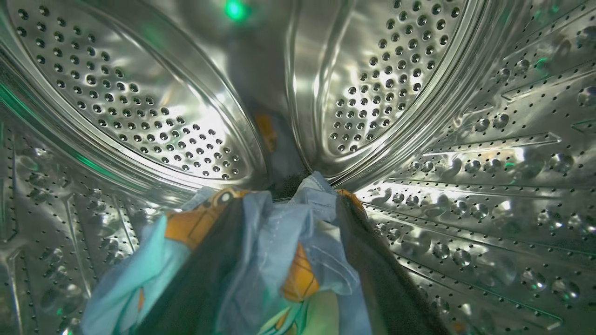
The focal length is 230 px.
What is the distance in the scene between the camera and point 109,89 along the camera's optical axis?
0.251 metres

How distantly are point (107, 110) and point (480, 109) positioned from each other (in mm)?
413

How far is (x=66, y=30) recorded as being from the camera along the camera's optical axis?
0.212m

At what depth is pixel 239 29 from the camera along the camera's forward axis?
218 mm

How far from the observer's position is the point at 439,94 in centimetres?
26.5

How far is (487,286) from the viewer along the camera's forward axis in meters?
0.162

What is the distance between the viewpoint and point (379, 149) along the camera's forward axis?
306 mm

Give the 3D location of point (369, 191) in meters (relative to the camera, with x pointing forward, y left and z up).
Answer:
(0.297, -0.096, -0.038)

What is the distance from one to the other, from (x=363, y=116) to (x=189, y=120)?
0.723ft

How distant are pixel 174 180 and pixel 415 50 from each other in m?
0.345

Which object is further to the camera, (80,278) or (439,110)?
(439,110)

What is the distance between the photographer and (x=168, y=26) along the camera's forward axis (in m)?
0.216

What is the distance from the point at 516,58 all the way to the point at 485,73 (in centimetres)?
3.0

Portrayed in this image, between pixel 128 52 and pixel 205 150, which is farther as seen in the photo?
pixel 205 150

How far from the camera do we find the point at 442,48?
24.2cm

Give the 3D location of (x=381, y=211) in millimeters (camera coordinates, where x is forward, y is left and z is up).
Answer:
(268, -101, -58)

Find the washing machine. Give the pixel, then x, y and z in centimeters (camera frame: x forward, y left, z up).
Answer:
(140, 102), at (26.5, 18.4, 7.1)

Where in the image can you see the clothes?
(279, 242)
